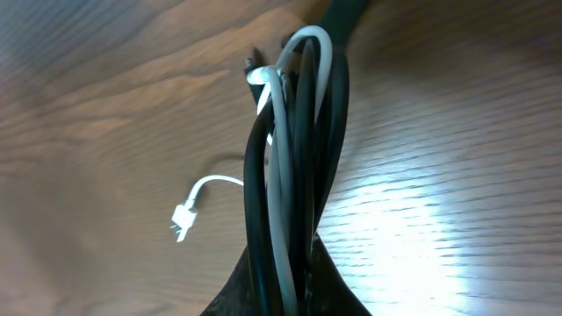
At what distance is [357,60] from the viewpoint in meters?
0.141

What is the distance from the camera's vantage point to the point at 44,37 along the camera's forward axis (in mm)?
244

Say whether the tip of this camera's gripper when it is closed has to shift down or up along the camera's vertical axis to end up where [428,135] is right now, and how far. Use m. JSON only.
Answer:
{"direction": "up", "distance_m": 0.045}

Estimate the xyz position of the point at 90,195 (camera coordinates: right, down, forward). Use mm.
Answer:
(-193, 40, 291)

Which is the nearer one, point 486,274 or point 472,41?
point 472,41

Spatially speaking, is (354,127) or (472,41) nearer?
(472,41)

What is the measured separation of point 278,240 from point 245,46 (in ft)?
0.414

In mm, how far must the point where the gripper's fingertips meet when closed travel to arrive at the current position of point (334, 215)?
86

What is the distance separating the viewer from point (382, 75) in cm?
13.8

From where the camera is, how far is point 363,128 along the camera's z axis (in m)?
0.150

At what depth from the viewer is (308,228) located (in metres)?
0.079

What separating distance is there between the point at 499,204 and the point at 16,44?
0.396m

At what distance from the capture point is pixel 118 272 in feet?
1.039

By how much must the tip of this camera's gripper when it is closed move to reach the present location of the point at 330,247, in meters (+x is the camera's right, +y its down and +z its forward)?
(0.034, 0.023, 0.087)

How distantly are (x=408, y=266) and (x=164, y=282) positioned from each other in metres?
0.230

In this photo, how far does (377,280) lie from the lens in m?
0.175

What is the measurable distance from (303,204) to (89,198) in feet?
0.975

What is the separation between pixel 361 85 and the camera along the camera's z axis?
144mm

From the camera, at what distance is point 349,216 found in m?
0.170

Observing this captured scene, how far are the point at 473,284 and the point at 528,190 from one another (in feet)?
0.193

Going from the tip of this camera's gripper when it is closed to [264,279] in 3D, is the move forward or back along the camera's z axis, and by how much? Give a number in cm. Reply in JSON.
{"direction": "back", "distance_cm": 2.4}

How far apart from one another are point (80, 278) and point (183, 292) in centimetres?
19.4

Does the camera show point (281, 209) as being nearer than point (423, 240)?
Yes

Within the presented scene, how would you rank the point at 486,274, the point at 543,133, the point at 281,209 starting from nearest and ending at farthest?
the point at 281,209 → the point at 543,133 → the point at 486,274

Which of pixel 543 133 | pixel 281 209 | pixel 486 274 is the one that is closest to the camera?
pixel 281 209

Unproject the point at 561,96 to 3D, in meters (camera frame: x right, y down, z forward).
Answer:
(0.113, -0.024, 0.113)

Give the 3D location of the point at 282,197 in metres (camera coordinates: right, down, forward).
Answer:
(0.001, 0.011, 0.080)
